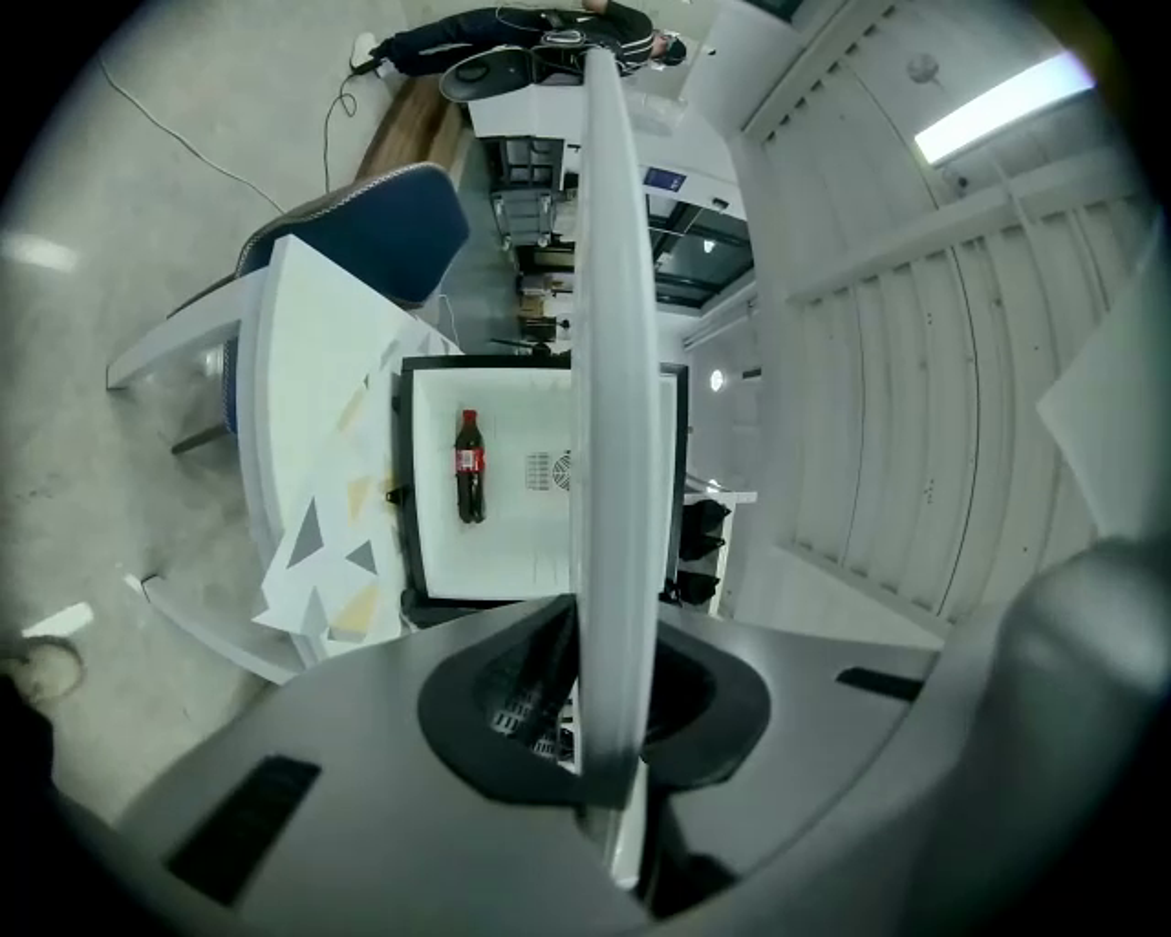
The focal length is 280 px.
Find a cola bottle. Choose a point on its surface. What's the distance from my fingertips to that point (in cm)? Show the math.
Where the fingertips would meet: at (603, 592), depth ≈ 11.0 cm
Cola bottle: at (469, 440), depth ≈ 54.0 cm
Forward = object depth - fingertip depth = 54.0 - 11.0 = 43.0 cm
Right of the fingertips ≈ -24.3 cm
Down from the fingertips ≈ -10.5 cm
Total distance = sqrt(forward^2 + right^2 + down^2) = sqrt(43.0^2 + (-24.3)^2 + (-10.5)^2) = 50.5 cm
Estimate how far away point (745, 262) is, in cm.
370.5
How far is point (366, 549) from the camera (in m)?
0.315
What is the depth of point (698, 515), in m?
1.081
